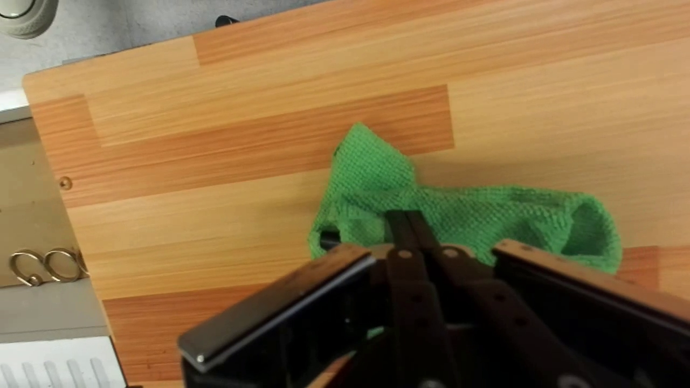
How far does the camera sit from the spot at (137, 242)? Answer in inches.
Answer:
9.4 inches
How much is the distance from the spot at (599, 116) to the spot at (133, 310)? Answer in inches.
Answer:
11.1 inches
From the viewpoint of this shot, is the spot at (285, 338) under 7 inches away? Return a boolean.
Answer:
true
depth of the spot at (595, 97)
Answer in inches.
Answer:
7.1 inches
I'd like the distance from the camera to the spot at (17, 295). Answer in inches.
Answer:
14.2 inches
